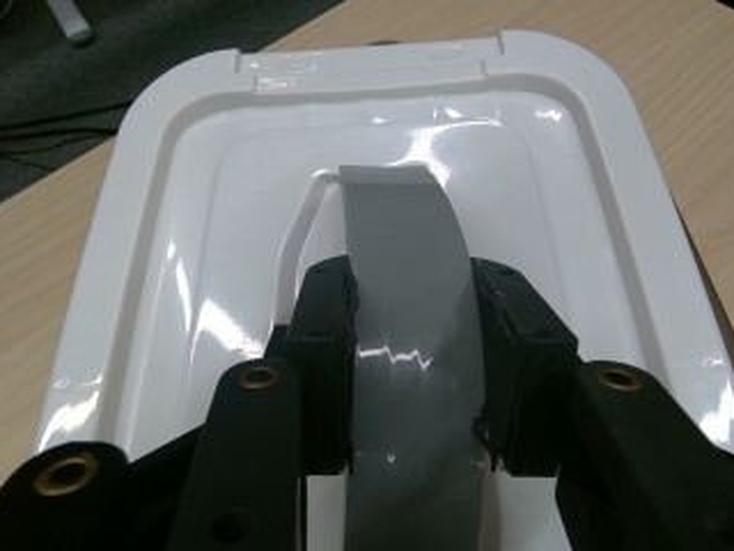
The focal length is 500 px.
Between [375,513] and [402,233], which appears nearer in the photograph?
[375,513]

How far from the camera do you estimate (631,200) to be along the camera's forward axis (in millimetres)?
162

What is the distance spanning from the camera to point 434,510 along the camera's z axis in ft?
0.277

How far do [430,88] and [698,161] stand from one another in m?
0.258

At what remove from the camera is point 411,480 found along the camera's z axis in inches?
3.32

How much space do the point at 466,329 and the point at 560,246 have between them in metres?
0.083

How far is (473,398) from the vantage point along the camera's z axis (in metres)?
0.088

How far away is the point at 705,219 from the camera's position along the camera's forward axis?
32.3cm

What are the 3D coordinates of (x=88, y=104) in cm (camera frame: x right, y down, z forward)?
(-74.3, -45.6, 132.4)

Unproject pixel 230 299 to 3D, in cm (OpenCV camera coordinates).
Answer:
(-4.6, 0.8, 16.7)

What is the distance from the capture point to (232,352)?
15.8cm

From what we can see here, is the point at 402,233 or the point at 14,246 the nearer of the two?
the point at 402,233

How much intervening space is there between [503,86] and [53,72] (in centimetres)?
159.9

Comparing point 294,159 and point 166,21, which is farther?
point 166,21

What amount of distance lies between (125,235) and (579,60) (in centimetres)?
18.0

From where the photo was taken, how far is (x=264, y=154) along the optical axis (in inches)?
7.48

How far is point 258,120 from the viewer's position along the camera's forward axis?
196 mm

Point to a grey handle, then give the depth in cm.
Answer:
[411,334], 9.2 cm
